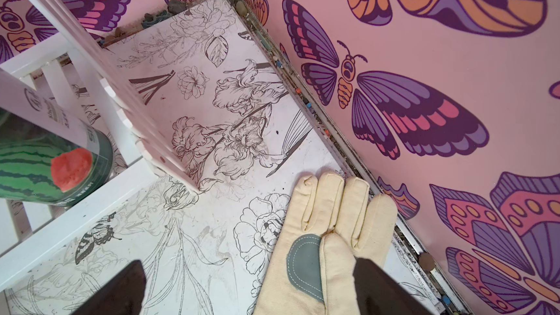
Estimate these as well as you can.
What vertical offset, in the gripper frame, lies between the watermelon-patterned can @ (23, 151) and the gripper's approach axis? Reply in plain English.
27 mm up in the tool frame.

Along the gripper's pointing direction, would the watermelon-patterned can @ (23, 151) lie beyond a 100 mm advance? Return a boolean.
False

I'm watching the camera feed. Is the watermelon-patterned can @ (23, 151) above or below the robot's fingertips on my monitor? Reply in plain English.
The watermelon-patterned can @ (23, 151) appears above the robot's fingertips in the frame.

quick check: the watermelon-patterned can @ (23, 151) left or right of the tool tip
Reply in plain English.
Left, that's it.

